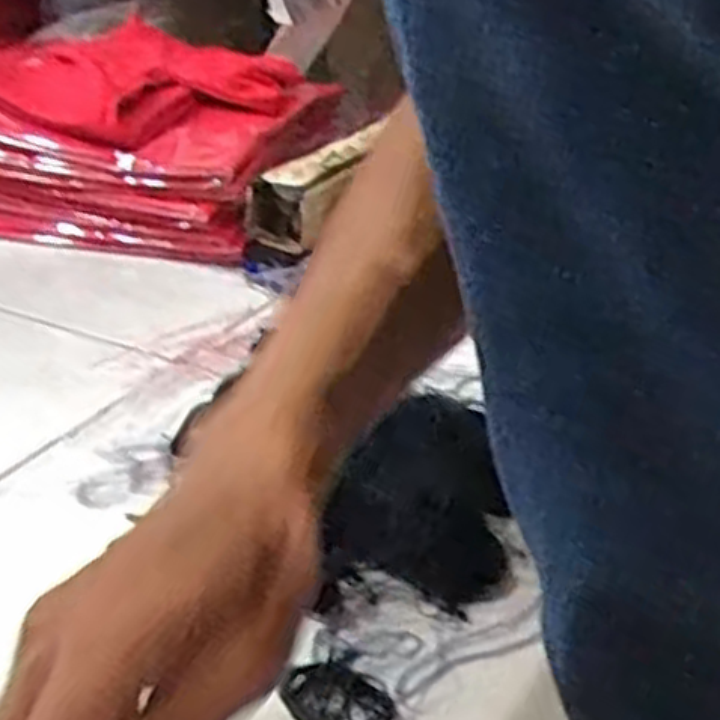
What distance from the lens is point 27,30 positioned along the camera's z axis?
114.9cm

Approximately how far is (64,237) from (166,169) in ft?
0.410

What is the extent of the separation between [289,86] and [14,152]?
0.829ft

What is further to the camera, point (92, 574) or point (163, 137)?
point (163, 137)

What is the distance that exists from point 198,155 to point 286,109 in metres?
0.124

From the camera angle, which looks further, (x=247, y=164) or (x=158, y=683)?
(x=247, y=164)

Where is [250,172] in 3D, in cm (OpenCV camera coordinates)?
(-9.1, -15.6, 91.3)

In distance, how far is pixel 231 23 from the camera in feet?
3.935

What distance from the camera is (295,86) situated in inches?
40.27

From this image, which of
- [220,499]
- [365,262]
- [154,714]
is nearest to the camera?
[154,714]

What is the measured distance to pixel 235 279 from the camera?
86.5 cm

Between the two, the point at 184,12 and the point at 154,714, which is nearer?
the point at 154,714

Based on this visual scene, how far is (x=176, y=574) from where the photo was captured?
30.9 centimetres

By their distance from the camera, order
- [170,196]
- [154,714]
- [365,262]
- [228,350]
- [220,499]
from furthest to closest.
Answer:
[170,196]
[228,350]
[365,262]
[220,499]
[154,714]

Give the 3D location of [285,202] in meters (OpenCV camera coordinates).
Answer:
(-0.058, -0.122, 0.850)

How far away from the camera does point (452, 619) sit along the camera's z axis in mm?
529

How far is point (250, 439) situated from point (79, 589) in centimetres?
7.8

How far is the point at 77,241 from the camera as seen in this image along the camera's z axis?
0.956m

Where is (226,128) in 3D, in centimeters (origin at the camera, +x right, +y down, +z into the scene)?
(-11.1, -19.3, 91.8)

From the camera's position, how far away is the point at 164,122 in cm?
90.9

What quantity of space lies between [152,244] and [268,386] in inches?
21.69

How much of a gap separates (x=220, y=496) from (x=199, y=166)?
588mm

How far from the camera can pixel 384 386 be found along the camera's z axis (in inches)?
15.53
